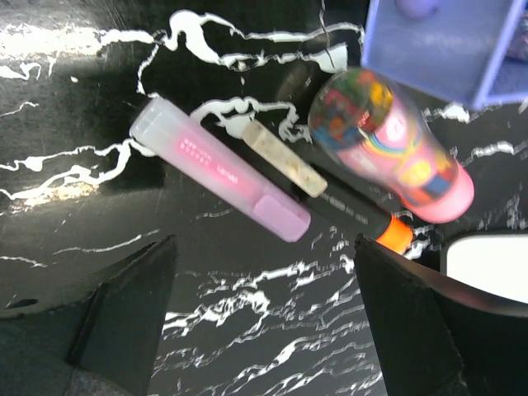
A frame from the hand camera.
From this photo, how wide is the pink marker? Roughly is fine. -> 23 mm.
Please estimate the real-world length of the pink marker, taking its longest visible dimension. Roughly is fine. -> 115 mm.
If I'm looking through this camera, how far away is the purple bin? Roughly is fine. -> 128 mm.
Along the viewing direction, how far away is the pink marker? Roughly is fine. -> 164 mm.
